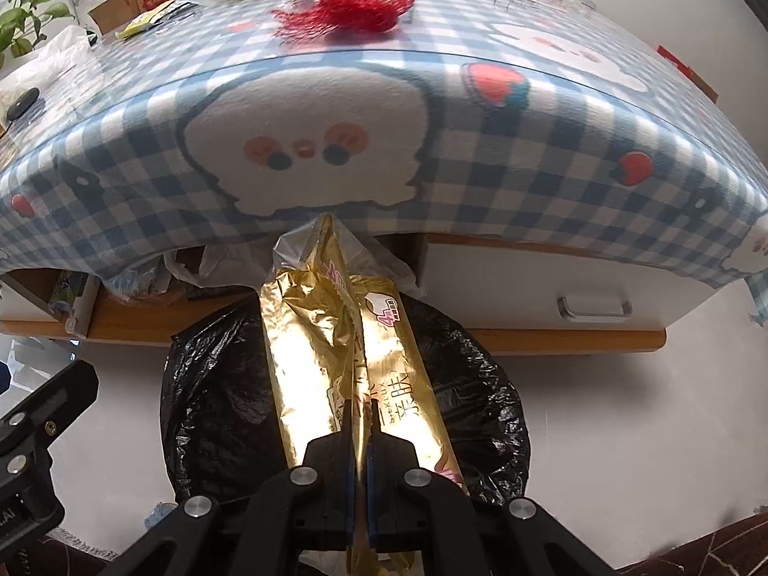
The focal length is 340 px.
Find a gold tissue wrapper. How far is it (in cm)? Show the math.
Pixel: (338, 333)
Edge pixels: (280, 428), (427, 378)
Apparent span = √((427 − 280)² + (428 − 378)²) = 155 px
Real span ≈ 5.9 cm
Depth = focal length × real span ÷ apparent span = 340 × 5.9 ÷ 155 = 12.9 cm
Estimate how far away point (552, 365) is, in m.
0.52
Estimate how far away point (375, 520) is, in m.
0.07
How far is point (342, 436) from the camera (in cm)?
9.7
